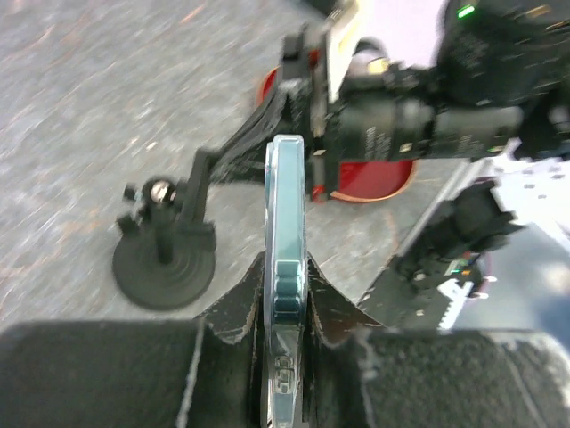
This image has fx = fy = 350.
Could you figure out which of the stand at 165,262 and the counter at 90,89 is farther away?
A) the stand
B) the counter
B)
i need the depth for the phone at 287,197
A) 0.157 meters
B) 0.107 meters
B)
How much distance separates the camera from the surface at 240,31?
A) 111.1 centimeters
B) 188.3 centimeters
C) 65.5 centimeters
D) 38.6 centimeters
C)
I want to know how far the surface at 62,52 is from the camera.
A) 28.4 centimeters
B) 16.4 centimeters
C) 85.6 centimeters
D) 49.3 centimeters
D)
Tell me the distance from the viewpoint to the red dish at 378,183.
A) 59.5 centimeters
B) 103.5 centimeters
A)
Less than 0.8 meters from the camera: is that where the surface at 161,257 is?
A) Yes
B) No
A)
